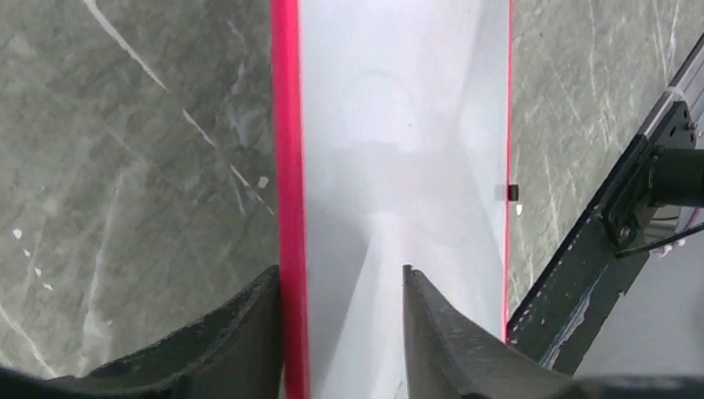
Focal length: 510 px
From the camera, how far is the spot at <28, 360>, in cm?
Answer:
24.9cm
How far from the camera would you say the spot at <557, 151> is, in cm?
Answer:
47.1cm
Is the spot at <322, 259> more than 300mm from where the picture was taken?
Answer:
no
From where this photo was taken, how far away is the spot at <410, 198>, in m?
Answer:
0.196m
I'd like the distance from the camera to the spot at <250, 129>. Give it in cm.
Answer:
30.4cm
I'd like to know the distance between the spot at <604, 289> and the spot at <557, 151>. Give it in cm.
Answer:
17.1cm
